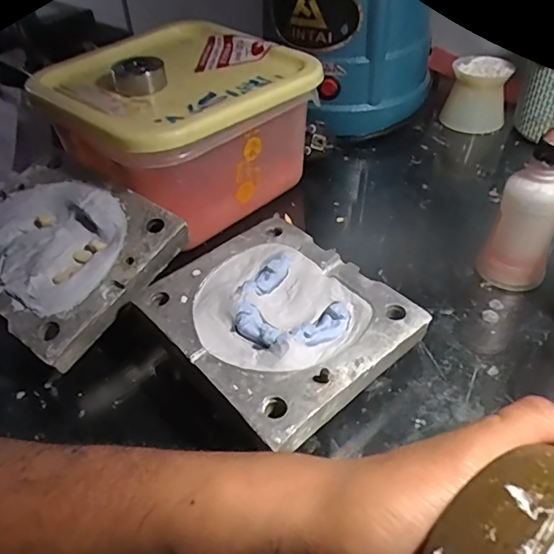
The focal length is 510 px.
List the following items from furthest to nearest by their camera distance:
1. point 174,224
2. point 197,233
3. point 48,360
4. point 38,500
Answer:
point 197,233, point 174,224, point 48,360, point 38,500

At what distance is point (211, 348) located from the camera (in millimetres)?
262

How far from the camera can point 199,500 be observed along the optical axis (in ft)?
0.517

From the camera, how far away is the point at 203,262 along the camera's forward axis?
1.012 ft

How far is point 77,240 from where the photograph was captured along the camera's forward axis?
31.0 cm

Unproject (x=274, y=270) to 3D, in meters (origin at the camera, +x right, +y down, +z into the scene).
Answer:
(-0.002, -0.004, 0.300)

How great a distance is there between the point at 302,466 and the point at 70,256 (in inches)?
8.03

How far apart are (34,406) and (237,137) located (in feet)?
0.678

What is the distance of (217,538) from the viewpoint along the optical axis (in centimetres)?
15.3

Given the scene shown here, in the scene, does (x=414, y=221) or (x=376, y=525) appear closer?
(x=376, y=525)

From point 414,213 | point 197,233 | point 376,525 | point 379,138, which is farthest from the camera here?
point 379,138

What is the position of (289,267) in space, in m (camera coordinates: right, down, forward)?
(0.007, -0.006, 0.301)

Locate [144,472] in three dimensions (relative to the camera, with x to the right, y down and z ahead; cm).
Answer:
(-4.4, 6.5, 16.8)

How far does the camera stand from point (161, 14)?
0.934 meters

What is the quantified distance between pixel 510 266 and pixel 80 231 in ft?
0.905

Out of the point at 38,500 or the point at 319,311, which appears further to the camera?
the point at 319,311

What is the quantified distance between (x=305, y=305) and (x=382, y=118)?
10.48 inches

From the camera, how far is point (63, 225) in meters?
0.318

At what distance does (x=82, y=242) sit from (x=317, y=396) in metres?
0.174

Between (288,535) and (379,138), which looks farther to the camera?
(379,138)

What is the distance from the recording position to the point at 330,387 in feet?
0.788

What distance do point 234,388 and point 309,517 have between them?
0.098 m

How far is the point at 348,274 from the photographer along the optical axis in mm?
295
